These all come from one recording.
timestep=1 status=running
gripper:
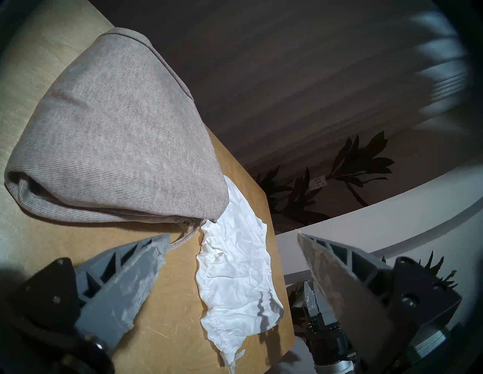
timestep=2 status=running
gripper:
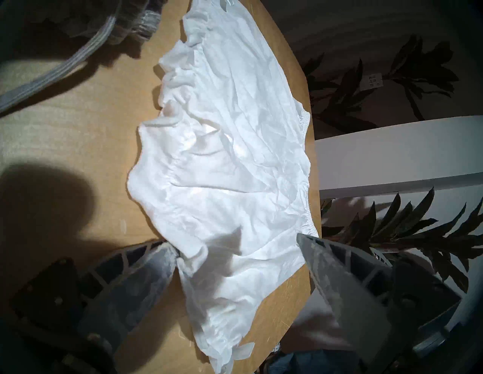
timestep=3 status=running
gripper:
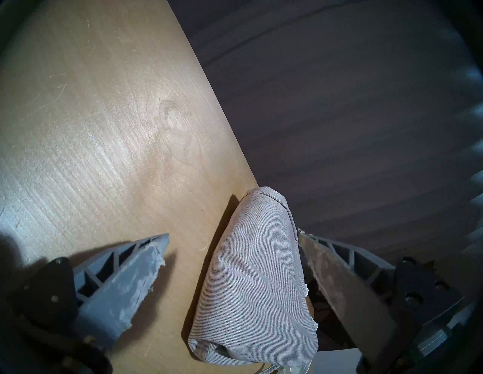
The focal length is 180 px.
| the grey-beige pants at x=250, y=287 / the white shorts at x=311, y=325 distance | 7.0 inches |
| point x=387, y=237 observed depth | 42.0 inches |
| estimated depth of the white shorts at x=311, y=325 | 10.8 inches |
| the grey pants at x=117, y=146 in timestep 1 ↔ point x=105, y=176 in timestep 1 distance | 1.5 inches |
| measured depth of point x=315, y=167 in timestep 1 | 61.5 inches |
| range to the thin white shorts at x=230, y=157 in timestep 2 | 5.1 inches |
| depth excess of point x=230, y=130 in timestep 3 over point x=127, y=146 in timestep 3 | 9.6 inches |
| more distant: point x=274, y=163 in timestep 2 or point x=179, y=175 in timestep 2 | point x=274, y=163 in timestep 2 |
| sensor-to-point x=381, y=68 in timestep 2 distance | 40.2 inches |
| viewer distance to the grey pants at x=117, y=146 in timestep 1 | 6.3 inches |
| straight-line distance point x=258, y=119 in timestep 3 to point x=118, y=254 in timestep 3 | 35.9 inches |
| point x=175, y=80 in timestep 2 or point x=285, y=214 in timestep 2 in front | point x=175, y=80 in timestep 2 |
